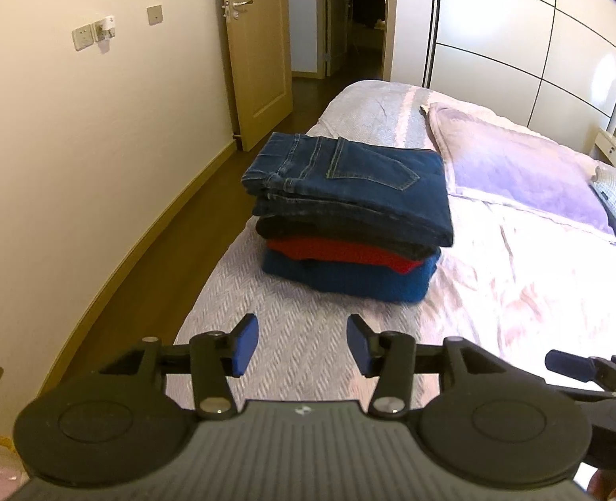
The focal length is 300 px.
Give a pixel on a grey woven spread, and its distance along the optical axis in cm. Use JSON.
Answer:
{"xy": [284, 325], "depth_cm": 47.2}

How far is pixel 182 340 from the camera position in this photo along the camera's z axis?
0.45m

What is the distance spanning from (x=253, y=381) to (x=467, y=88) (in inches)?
92.07

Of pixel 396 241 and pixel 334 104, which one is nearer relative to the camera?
pixel 396 241

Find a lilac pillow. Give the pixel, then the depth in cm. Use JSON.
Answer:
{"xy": [515, 182], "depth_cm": 67.4}

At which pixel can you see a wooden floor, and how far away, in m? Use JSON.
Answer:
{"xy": [158, 241], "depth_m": 1.386}

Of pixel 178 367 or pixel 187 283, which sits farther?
pixel 187 283

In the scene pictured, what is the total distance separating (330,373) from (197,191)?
1507 mm

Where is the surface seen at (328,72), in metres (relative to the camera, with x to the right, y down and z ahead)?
(0.249, -2.056, 2.988)

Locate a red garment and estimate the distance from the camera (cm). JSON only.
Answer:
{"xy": [340, 249], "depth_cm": 47.2}

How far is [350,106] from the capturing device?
0.97m

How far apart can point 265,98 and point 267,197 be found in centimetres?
176.1

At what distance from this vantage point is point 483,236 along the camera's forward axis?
2.087ft

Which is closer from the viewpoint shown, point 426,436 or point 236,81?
point 426,436

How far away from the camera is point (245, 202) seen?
1.57 meters

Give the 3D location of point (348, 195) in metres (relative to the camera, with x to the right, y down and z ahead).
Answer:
(0.054, -0.074, 0.394)

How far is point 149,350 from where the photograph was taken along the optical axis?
0.08 metres

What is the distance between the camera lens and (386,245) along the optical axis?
1.443 ft

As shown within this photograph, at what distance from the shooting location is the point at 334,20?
2681 millimetres

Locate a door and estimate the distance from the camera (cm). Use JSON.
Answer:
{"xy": [257, 67], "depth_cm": 165.2}

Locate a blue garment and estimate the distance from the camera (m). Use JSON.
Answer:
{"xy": [348, 277], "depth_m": 0.496}

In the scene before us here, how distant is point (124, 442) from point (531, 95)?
2599 mm

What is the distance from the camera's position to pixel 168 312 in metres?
1.13
